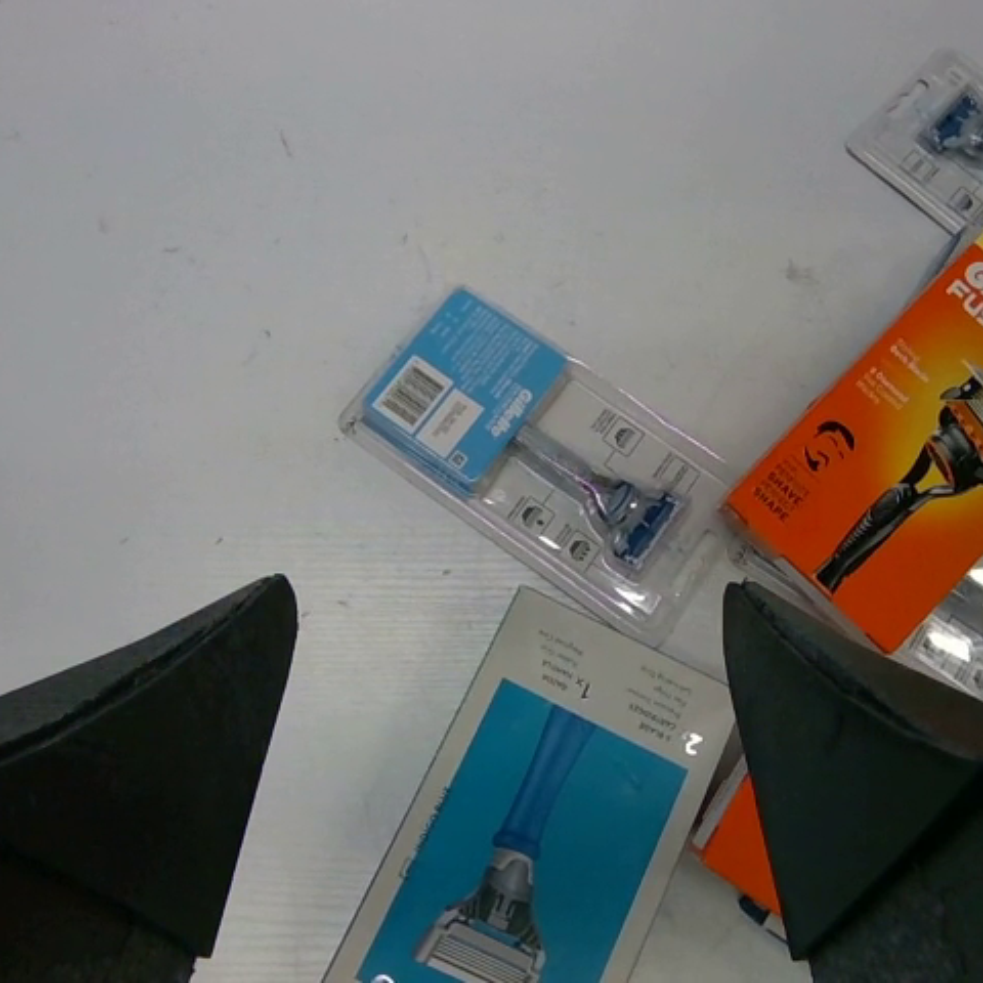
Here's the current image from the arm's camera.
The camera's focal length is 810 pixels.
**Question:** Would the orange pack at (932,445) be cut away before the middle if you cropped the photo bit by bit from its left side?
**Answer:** no

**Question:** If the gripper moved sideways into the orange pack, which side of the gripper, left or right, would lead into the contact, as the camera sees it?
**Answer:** right

